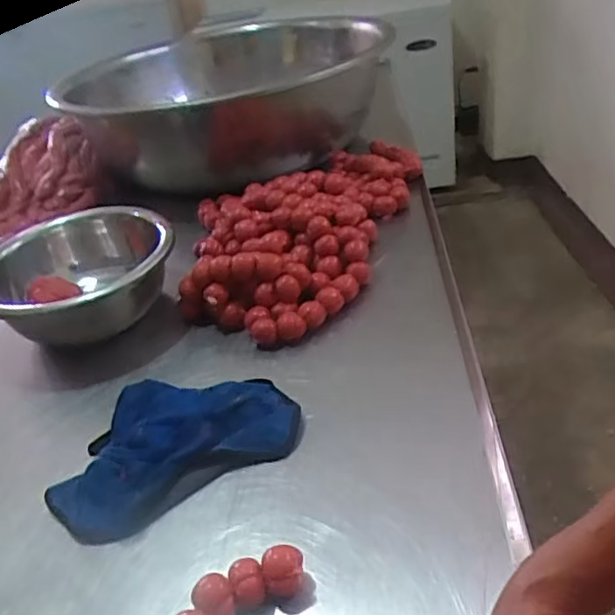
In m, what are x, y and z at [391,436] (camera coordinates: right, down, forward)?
(0.095, 0.145, 0.687)

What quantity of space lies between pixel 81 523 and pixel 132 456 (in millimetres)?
78

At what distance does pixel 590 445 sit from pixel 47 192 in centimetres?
144.9

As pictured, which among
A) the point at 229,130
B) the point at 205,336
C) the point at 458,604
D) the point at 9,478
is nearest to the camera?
the point at 458,604

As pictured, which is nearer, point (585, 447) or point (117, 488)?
point (117, 488)

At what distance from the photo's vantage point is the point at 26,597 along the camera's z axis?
56.1 centimetres

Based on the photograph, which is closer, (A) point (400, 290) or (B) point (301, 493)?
(B) point (301, 493)

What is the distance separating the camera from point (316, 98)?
44.74 inches

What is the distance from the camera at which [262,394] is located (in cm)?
69.4

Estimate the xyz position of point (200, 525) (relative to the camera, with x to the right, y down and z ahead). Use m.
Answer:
(-0.103, 0.210, 0.590)

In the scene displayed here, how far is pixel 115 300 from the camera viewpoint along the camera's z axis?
887 mm

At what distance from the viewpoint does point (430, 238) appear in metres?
1.054

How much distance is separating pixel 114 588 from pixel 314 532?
0.614 ft

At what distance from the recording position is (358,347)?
80.9 centimetres

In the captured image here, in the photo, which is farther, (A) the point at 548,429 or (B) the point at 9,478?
(A) the point at 548,429

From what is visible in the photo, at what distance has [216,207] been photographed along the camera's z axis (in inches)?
43.52

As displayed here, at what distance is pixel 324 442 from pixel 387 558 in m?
0.149

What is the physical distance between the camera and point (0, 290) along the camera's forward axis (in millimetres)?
919

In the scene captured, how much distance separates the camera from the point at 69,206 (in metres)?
1.216

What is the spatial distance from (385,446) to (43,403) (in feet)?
1.419

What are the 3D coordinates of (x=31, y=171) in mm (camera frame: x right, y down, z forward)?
(-573, -282, 1271)

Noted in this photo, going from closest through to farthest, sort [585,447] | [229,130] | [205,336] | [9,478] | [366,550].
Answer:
[366,550]
[9,478]
[205,336]
[229,130]
[585,447]

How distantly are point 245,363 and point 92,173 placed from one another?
63.1 centimetres
